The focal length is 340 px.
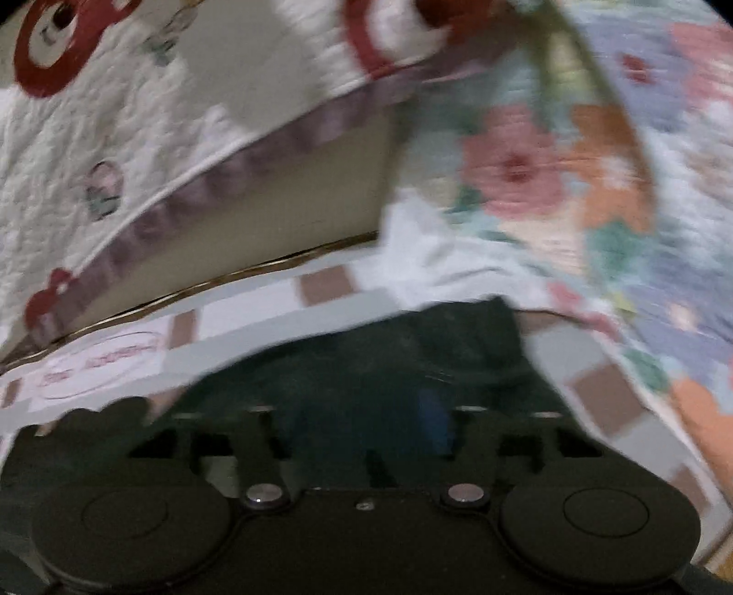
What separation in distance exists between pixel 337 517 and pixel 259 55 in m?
0.40

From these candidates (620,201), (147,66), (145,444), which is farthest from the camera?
(620,201)

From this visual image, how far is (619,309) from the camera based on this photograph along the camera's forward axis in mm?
289

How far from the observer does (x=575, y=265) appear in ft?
1.19

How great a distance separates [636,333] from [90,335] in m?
0.74

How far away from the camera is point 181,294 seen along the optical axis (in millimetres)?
455

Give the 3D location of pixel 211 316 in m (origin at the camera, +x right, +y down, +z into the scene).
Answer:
(-0.196, 0.001, 0.411)

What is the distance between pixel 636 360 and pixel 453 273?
226mm

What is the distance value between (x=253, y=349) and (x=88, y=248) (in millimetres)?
299

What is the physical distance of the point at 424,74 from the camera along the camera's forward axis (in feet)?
0.97

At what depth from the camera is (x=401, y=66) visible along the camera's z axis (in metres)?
0.28

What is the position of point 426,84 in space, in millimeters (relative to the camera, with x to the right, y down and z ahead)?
(68, -253, 310)

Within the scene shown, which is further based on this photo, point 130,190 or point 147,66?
point 130,190

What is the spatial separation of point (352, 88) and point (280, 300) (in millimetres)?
260

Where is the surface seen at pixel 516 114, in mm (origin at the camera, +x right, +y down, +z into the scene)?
(186, -247, 337)

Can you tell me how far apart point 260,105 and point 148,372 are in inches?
13.28

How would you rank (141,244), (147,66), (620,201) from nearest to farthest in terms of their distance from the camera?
(147,66)
(620,201)
(141,244)

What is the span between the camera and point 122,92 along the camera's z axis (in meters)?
0.26

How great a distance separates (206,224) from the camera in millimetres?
397

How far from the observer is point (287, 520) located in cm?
5.0

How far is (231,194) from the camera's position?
14.52 inches

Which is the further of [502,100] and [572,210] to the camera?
[572,210]

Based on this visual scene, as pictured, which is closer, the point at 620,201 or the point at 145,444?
the point at 145,444
